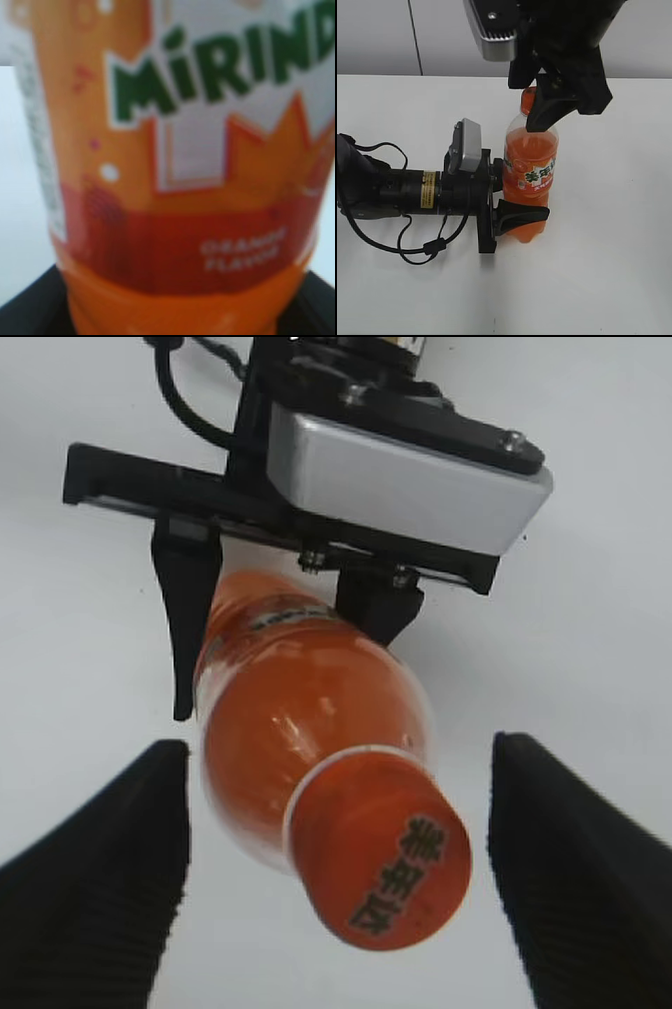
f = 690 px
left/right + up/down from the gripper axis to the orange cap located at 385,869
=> 0.006 m right; 0.008 m down
